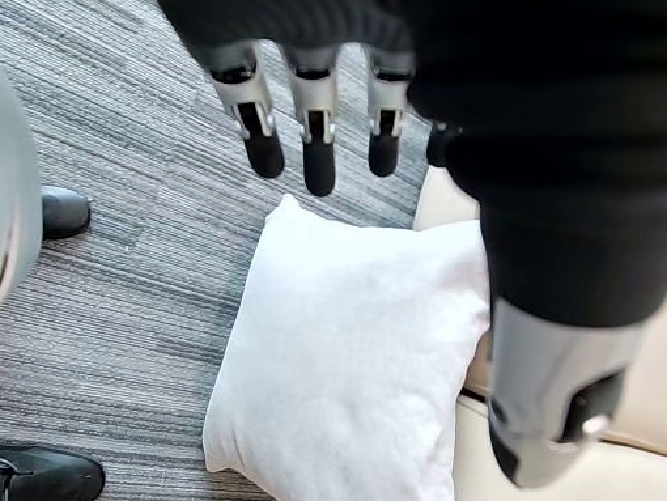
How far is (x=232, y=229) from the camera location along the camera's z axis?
62.9 cm

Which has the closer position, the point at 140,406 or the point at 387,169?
the point at 387,169

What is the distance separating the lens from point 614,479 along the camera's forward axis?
0.41 meters

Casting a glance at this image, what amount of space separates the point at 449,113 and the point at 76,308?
0.60m

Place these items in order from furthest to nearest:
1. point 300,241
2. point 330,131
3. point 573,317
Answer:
point 300,241, point 330,131, point 573,317

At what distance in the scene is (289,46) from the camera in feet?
0.27

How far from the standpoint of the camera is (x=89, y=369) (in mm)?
543

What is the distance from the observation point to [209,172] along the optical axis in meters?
0.62

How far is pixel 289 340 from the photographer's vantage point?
1.546 feet

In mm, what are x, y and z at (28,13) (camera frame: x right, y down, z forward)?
(-387, -301, 530)

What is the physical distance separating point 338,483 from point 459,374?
0.16 m

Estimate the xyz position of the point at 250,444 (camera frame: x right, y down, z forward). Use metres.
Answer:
(-0.096, 0.228, 0.475)

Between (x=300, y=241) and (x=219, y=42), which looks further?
(x=300, y=241)

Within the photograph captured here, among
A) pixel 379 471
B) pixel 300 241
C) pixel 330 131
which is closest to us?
pixel 330 131

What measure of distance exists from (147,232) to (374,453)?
0.42 metres

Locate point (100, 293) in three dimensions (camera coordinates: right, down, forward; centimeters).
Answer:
(-30.8, 5.7, 55.1)

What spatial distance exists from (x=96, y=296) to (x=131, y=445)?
209 millimetres

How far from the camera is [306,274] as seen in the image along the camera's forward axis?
49.8 centimetres

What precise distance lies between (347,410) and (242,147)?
0.44 m

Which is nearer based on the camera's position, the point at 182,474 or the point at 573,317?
the point at 573,317

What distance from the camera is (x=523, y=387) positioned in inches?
2.86

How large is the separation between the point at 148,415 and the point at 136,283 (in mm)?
185

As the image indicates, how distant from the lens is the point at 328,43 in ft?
0.26
